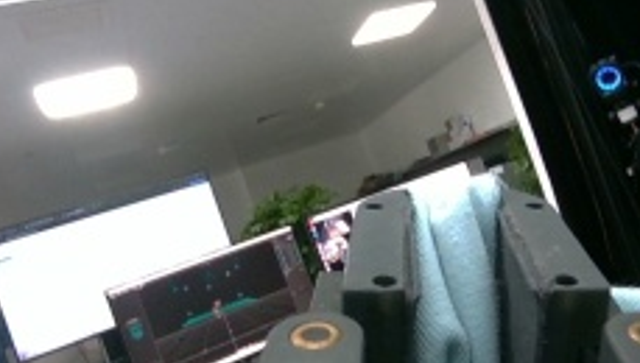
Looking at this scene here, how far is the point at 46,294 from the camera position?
484.9 centimetres

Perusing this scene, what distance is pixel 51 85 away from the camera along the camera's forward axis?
453.7 cm

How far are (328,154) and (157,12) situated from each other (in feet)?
9.796

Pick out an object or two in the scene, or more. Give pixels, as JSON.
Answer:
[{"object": "fabric", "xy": [459, 333]}]

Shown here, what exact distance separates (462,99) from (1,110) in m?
4.216

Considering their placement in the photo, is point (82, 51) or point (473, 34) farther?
point (473, 34)

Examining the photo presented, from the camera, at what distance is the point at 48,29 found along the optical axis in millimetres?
4096

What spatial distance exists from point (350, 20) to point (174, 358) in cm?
379.5

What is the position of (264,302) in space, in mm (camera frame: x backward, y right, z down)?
(-2026, -176, 401)

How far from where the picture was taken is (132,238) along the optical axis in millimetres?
5083

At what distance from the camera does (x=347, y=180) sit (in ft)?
22.402

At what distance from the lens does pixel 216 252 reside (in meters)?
2.037

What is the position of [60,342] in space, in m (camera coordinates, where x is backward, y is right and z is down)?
(-4.794, -1.927, 1.212)

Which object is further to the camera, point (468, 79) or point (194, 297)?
point (468, 79)

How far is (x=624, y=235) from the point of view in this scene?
1.407m

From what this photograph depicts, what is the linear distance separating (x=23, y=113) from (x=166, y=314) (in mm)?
3508

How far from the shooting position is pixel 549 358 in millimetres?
73

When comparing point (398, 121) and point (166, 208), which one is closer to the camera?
point (166, 208)
